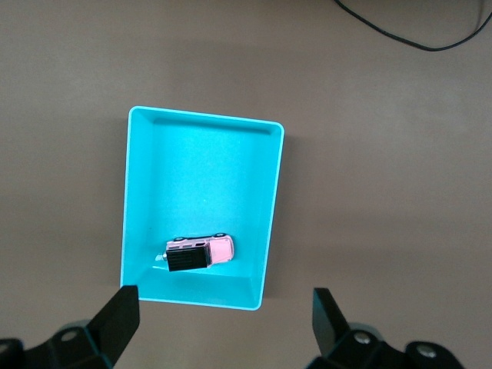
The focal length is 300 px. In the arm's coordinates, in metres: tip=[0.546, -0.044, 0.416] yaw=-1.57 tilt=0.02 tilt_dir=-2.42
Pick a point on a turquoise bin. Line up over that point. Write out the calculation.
Turquoise bin: pixel (202, 171)
Where the gripper would land: (237, 188)
Error right in the image ≈ -0.065 m
Error up in the image ≈ 0.035 m
Image right, in the arm's axes = (cos(yaw), sin(yaw)) = (cos(-1.57), sin(-1.57)) = (0.001, -1.000)
Image up, in the arm's axes = (-sin(yaw), cos(yaw)) = (1.000, 0.001)
Move = error right × image right + error up × image up = -0.065 × (0.001, -1.000) + 0.035 × (1.000, 0.001) = (0.035, 0.065) m
New position = tip + move = (0.546, -0.044) + (0.035, 0.065) = (0.581, 0.021) m
Length of the move = √(0.035² + 0.065²) = 0.074 m
Lined up before the move (within 0.02 m)? 0.074 ≥ 0.02, so no
